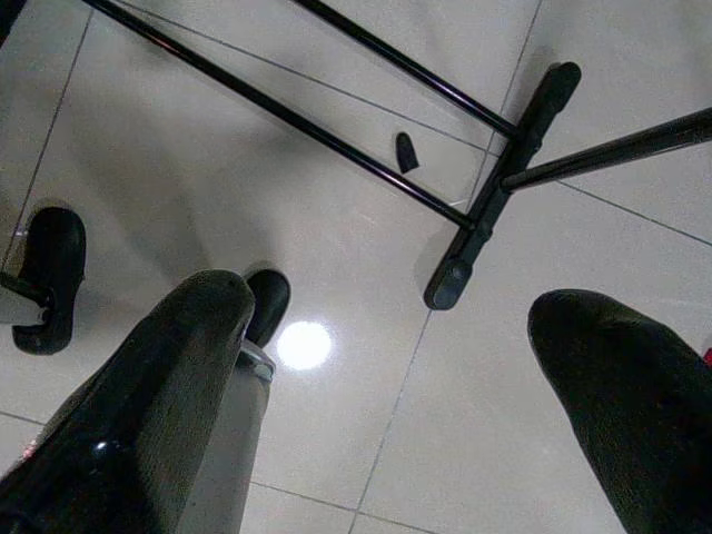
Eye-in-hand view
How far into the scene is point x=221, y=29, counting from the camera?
594 millimeters
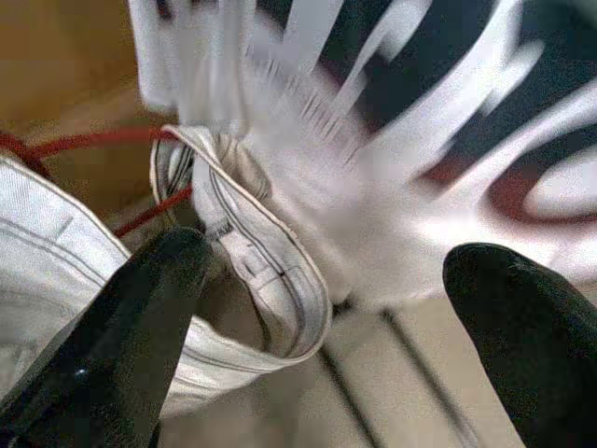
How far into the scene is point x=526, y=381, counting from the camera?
74 millimeters
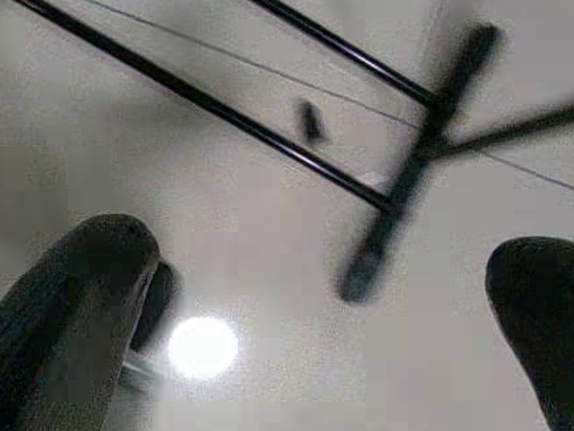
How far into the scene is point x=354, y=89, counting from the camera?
669 millimeters
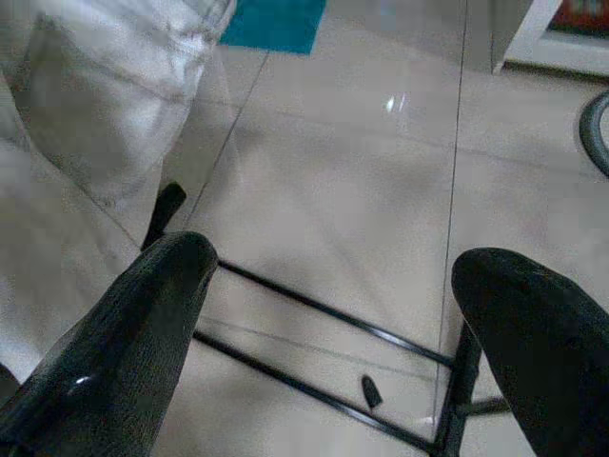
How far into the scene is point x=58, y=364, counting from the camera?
58 millimeters
